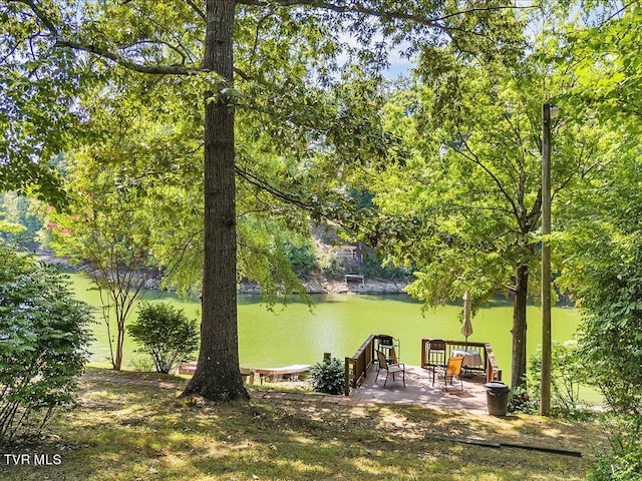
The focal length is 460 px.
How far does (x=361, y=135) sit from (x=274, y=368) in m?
9.14

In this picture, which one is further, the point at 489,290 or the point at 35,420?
the point at 489,290

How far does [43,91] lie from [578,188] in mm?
7525

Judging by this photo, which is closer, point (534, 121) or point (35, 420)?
point (35, 420)

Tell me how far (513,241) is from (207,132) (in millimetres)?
5910

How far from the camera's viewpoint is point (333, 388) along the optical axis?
27.7 ft

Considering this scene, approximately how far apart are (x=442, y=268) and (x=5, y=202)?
50286mm

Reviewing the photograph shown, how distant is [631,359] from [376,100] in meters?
4.75

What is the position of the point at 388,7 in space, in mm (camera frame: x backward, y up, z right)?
(-5520, 2806, 815)

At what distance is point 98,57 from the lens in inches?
180

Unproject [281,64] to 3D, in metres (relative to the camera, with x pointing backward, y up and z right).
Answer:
(-7.03, 2.70, -0.61)

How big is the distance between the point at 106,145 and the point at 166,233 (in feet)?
7.80

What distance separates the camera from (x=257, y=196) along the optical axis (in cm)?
720

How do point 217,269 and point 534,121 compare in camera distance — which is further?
point 534,121

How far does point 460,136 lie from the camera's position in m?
8.50

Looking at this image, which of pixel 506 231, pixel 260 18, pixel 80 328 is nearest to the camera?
pixel 80 328

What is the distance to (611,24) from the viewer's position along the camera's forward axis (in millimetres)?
3801

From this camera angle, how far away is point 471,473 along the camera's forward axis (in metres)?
3.71

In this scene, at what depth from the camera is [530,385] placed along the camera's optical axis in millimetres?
8539

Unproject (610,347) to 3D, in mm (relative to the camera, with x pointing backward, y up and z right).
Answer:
(-4070, -948, 2568)

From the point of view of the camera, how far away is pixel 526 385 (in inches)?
325

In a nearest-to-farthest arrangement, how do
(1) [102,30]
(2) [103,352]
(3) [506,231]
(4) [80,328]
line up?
(4) [80,328], (1) [102,30], (3) [506,231], (2) [103,352]

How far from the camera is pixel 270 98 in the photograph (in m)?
4.57
